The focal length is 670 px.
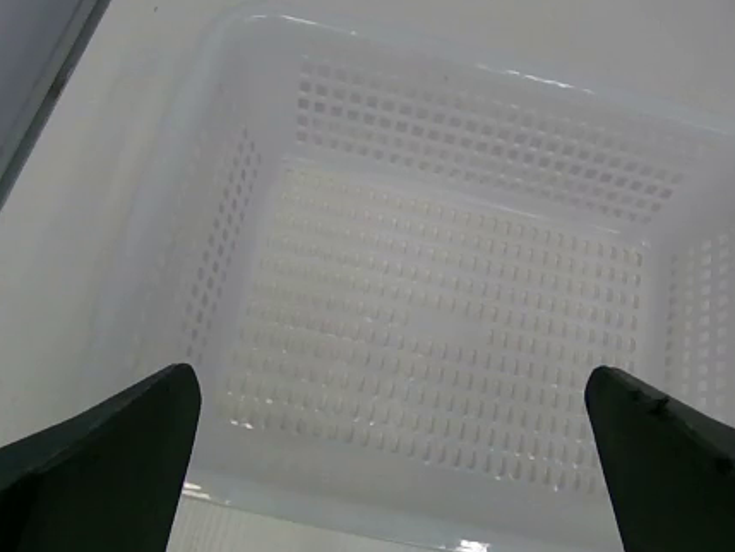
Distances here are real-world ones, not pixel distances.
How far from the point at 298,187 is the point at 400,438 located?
0.584 feet

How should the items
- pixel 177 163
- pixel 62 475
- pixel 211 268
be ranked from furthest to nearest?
pixel 211 268
pixel 177 163
pixel 62 475

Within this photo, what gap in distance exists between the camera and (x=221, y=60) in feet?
1.21

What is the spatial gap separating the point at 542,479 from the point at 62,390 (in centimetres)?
29.1

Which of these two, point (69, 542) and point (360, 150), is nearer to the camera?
point (69, 542)

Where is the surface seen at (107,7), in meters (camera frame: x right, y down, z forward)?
(-0.189, -0.195, 0.503)

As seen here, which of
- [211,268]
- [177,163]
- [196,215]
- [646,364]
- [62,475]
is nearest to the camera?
[62,475]

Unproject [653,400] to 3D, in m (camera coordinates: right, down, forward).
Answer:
(0.052, 0.023, 0.118)

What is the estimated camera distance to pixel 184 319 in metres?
0.37

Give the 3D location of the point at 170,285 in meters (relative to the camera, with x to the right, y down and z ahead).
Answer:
(-0.101, 0.005, 0.350)

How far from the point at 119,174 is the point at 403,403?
240 millimetres

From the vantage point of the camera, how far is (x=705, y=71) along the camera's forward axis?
528 millimetres

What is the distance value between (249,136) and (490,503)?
0.27 metres

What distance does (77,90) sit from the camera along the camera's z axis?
472 mm

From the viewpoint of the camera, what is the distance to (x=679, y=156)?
399mm

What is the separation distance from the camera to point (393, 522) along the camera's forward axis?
0.29 metres

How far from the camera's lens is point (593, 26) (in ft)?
1.75

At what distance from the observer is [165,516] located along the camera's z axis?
131 mm

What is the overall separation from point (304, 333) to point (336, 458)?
0.261 feet

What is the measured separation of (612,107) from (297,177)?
20.5 centimetres

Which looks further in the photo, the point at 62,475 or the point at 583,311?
the point at 583,311

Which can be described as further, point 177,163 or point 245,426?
point 245,426

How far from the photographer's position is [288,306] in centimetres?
42.5
